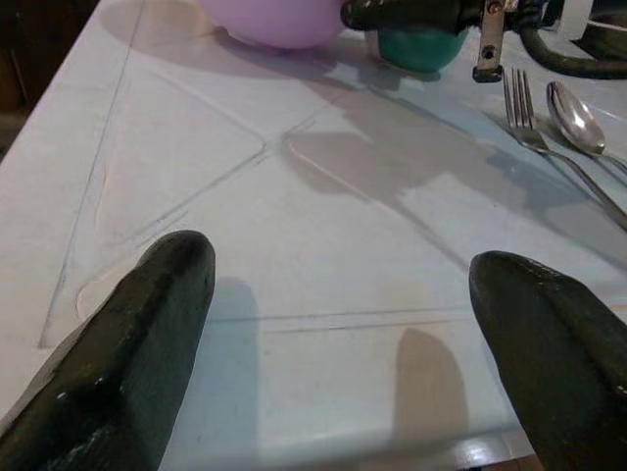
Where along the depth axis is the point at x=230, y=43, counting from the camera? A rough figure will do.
26cm

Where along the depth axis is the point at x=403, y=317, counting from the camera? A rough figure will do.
12cm

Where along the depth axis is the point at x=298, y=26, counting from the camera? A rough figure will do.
22cm

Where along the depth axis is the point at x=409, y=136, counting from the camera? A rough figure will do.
22cm

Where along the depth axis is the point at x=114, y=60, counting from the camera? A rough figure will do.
21cm

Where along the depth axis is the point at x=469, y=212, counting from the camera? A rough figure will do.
18cm

